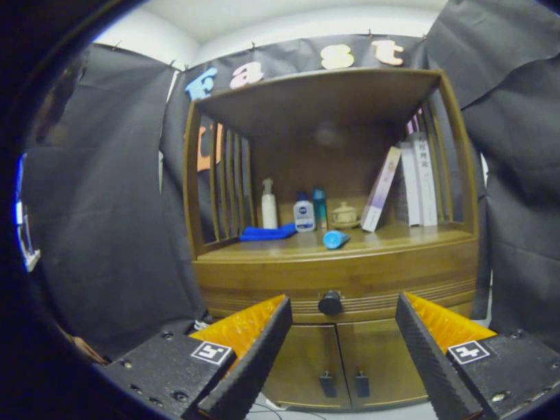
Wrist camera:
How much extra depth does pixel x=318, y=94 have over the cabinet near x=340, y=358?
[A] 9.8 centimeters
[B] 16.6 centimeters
A
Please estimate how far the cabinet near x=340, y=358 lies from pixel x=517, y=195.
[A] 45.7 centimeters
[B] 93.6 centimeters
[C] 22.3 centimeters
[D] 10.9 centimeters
B
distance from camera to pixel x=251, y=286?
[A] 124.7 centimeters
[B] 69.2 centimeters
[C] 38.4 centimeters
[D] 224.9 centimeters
C
